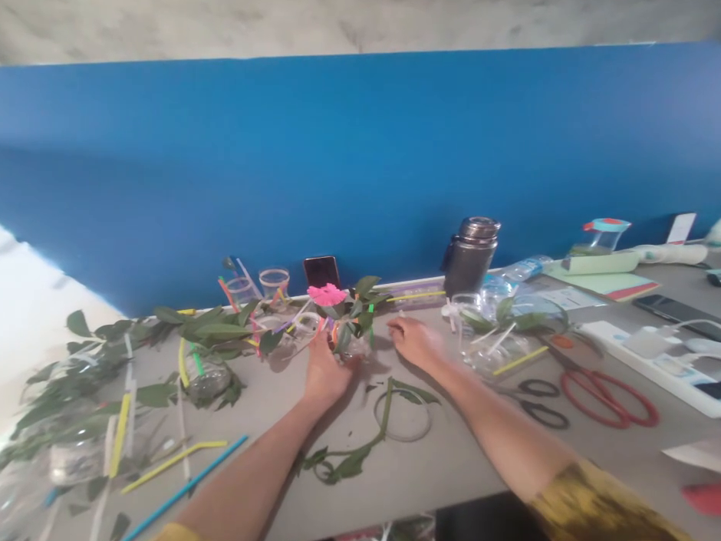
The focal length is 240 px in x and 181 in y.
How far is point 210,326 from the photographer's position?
456mm

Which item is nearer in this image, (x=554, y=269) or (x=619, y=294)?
(x=619, y=294)

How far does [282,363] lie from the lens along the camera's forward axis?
0.458 metres

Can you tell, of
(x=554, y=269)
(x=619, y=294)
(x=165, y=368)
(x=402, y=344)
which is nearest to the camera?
(x=402, y=344)

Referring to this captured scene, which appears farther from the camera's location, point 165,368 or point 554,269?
point 554,269

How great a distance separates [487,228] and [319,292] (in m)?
0.373

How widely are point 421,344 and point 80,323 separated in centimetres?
68.1

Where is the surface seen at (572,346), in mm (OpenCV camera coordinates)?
(407, 193, 492)

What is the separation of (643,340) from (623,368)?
0.072 meters

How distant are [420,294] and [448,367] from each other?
0.232 m

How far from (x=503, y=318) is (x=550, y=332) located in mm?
93

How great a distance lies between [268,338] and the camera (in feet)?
1.430

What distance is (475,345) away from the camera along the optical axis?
426 millimetres

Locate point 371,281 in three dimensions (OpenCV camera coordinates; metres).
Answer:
(0.017, 0.023, 0.389)

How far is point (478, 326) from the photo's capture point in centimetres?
50.3

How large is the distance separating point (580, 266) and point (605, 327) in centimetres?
26.8

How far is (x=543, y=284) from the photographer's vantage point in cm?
67.5

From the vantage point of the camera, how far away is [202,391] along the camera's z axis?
37.4 centimetres

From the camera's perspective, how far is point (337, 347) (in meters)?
0.303

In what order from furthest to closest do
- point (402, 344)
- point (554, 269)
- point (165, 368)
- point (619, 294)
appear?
point (554, 269)
point (619, 294)
point (165, 368)
point (402, 344)

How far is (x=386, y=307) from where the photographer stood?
60.0 centimetres

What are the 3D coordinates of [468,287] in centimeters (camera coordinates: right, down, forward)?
(24.6, 5.2, 57.0)
